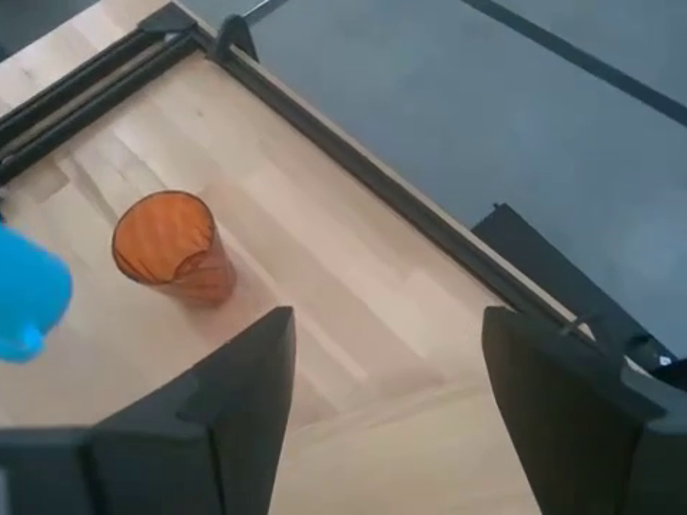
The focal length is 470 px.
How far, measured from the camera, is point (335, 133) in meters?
0.553

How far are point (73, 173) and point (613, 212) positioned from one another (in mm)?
1445

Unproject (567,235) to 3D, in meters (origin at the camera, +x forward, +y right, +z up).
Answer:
(1.410, 0.677, 0.067)

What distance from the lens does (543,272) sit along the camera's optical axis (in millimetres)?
850

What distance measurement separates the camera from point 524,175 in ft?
4.969

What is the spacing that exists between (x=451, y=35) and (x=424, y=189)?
72.1 cm

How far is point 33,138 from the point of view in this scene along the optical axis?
0.569 meters

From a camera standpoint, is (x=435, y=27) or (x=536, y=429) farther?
(x=435, y=27)

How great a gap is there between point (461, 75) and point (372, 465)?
1.634m

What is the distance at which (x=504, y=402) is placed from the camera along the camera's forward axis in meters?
0.095

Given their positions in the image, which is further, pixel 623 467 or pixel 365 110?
pixel 365 110

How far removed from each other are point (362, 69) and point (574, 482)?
1.853 meters

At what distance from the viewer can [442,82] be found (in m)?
1.710

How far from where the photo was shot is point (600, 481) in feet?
0.216

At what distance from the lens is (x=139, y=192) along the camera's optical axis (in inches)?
21.89

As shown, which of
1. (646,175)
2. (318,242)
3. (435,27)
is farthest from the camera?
(435,27)

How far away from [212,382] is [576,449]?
5.6 centimetres

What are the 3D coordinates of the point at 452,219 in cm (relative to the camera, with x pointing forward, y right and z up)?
(49.5, 11.6, 4.0)

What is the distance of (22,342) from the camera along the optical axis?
337 mm

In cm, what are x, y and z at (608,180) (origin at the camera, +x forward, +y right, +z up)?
(148.1, 84.4, 24.4)

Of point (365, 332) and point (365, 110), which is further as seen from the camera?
point (365, 110)

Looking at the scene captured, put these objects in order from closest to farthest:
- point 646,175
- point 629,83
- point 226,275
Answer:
1. point 226,275
2. point 646,175
3. point 629,83

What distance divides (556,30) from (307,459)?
6.319 feet
